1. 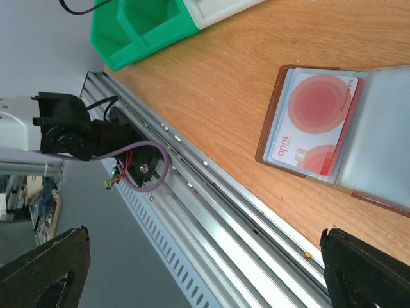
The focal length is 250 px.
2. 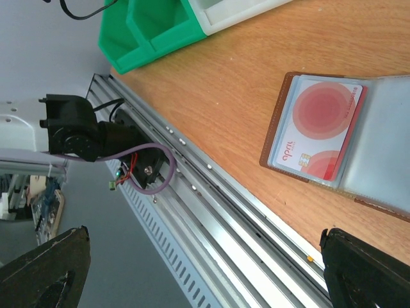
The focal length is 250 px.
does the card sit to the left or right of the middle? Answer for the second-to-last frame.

right

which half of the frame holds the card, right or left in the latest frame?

right

